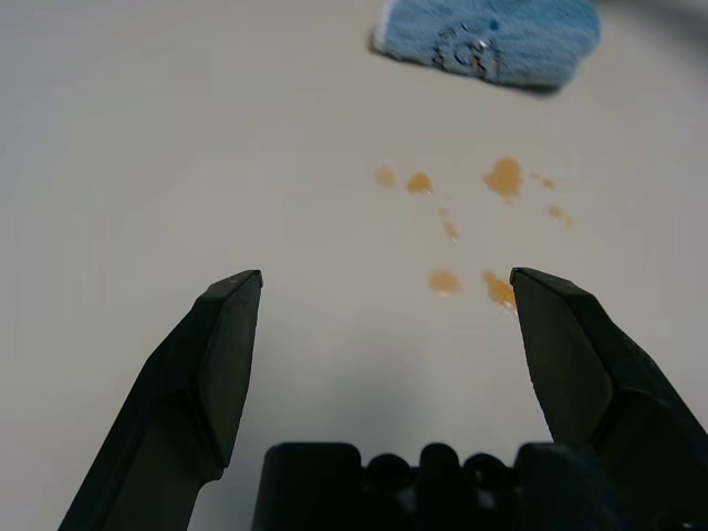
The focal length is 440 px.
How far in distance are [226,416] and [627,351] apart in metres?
0.08

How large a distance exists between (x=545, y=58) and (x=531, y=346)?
0.31 m

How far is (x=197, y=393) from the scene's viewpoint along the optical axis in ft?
0.26

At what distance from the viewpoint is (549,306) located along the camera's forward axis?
10.0cm

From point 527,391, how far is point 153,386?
0.637 feet

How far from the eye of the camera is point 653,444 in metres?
0.07

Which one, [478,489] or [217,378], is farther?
[217,378]

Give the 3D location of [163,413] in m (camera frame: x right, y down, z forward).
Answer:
(-0.033, 0.025, 0.074)

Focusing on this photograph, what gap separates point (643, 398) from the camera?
7.1 centimetres

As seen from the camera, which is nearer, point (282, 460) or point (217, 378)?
point (282, 460)

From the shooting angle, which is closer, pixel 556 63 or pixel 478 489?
pixel 478 489

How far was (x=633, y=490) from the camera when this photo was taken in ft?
0.24

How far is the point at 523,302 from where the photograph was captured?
0.375 ft

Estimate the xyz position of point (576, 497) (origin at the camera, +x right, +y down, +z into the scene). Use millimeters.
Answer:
(28, 29, 55)

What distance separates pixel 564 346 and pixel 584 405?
13 millimetres

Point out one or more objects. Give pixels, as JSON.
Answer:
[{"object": "spots", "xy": [503, 175]}]

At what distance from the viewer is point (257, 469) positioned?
0.20 m

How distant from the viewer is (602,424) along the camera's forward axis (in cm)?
7.8
